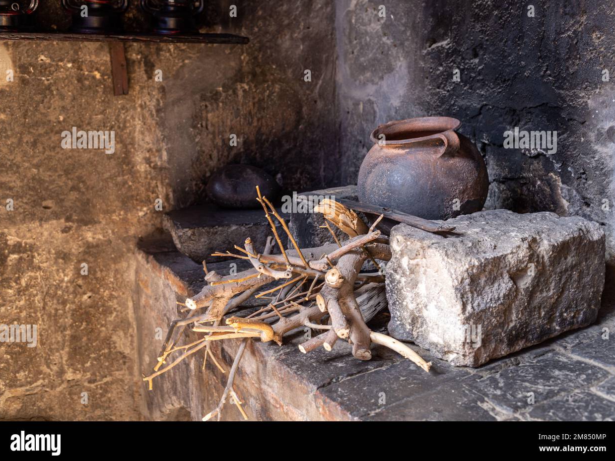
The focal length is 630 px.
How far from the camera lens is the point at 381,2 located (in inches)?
138

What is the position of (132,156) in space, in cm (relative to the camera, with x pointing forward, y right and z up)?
(365, -101, 43)

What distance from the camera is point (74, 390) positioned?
12.6 ft

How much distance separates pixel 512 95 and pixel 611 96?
0.48 meters

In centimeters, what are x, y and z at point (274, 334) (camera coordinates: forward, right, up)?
(228, -12, -38)

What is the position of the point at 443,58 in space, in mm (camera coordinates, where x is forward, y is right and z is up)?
(3147, 677, 858)

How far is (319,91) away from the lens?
13.3ft

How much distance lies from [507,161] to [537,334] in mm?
992

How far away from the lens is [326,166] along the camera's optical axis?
4.14m

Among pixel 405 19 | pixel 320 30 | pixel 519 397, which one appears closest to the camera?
pixel 519 397

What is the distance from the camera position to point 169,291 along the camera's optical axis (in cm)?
323

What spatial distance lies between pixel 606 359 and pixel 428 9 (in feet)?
6.35

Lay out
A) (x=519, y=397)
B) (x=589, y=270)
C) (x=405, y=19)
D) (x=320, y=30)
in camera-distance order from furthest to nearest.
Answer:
1. (x=320, y=30)
2. (x=405, y=19)
3. (x=589, y=270)
4. (x=519, y=397)

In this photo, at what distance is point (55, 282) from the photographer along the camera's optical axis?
365 cm

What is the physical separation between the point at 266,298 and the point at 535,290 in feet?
3.75

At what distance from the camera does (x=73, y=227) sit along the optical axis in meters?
3.61

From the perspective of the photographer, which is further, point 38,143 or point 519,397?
point 38,143

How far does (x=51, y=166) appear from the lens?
3.49 meters

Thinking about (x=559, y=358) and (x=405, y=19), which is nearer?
(x=559, y=358)

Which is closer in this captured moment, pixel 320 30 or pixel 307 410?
pixel 307 410

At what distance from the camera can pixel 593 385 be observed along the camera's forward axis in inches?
75.8

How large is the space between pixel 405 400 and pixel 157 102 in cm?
243

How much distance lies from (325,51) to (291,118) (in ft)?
1.56
